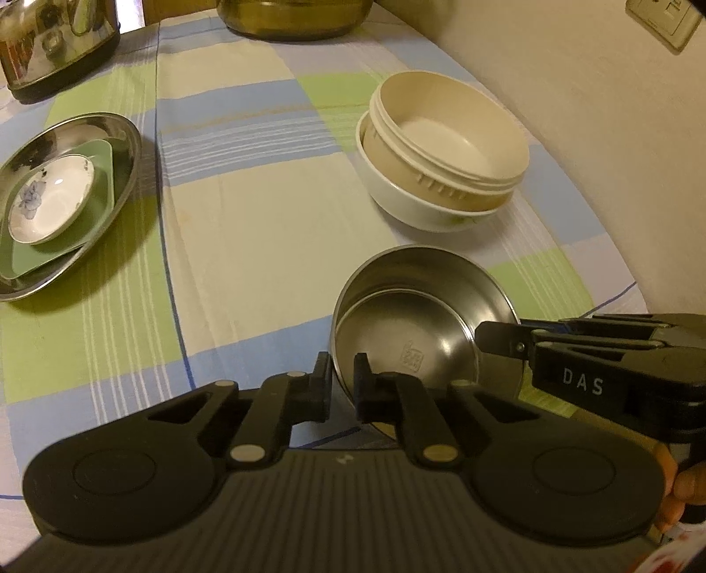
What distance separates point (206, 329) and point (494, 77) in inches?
20.06

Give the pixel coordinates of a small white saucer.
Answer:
[53, 203]

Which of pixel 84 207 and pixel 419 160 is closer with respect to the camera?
pixel 419 160

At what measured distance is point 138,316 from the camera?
0.635ft

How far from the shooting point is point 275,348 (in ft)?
0.658

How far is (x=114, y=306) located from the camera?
0.193 m

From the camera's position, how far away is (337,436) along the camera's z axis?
181 mm

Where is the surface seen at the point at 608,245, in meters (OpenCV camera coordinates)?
(0.320, -0.041, 0.303)

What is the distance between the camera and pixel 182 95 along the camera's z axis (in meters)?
0.301

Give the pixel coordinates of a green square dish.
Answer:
(103, 176)

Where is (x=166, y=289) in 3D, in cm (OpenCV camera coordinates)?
(-12.4, 0.7, 20.5)

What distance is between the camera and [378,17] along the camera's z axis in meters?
0.488

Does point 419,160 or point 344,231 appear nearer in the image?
point 419,160

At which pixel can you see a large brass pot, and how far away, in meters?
[295, 17], 0.340 meters

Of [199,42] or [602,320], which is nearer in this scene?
[602,320]

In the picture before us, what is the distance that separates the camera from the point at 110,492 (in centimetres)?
3.9

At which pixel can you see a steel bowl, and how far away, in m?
[423,326], 0.202 m

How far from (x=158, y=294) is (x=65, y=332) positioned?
8.5 cm

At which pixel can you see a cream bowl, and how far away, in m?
[449,132], 0.246 m

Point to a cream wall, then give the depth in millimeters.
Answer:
(595, 132), 288 millimeters

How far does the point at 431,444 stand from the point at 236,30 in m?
0.545

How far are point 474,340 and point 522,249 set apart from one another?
0.140 m

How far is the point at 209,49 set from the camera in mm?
358
